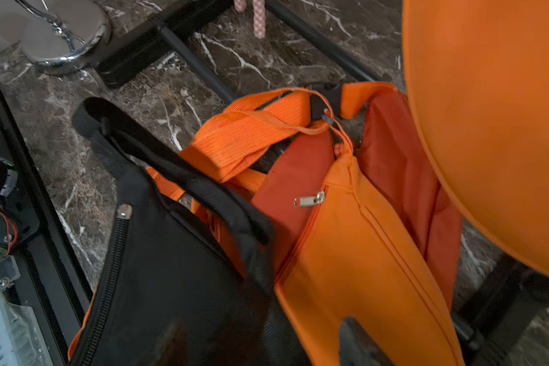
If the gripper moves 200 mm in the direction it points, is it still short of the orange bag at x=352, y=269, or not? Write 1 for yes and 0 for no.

0

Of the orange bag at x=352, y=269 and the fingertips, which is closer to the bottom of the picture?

The fingertips are closer to the bottom edge than the orange bag at x=352, y=269.

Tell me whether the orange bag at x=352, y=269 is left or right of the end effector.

Right for the orange bag at x=352, y=269.

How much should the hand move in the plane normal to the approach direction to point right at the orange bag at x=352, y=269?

Move the gripper 76 mm to the right and 62 mm down.

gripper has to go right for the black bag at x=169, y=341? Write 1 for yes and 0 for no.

0

